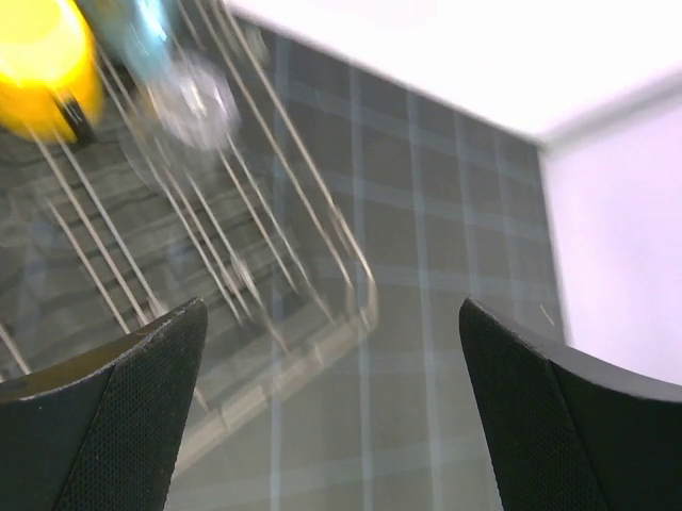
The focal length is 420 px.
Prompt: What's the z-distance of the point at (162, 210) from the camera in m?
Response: 0.384 meters

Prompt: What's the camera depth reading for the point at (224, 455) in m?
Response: 0.373 meters

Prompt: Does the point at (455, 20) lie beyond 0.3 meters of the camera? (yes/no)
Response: yes

